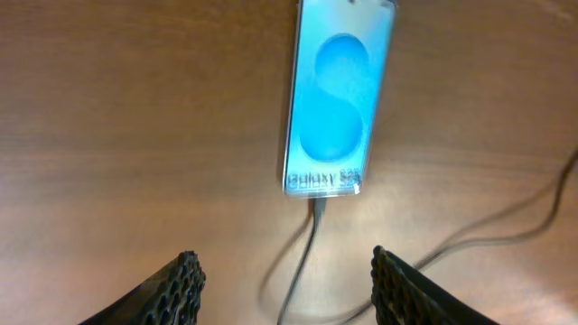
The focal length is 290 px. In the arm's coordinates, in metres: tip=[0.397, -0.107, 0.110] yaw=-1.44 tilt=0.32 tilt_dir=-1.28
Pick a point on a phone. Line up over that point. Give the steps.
Phone: pixel (344, 26)
Going straight down, the gripper lands at: (231, 141)
Offset right in the picture: about 0.077 m
Offset up in the picture: about 0.076 m
Picture right, in the arm's axes = (cos(yaw), sin(yaw)) = (cos(-1.44), sin(-1.44)) = (0.130, -0.991)
Picture up, in the arm's axes = (-sin(yaw), cos(yaw)) = (0.991, 0.130)
Move = offset right * picture right + offset up * picture up = 0.077 * (0.130, -0.991) + 0.076 * (0.991, 0.130) = (0.085, -0.066) m
Target = tip + move = (0.397, -0.107) + (0.085, -0.066) = (0.482, -0.173) m
Distance to move = sqrt(0.085^2 + (-0.066)^2) = 0.108 m
Lined up already (within 0.02 m)? 0.108 >= 0.02, so no
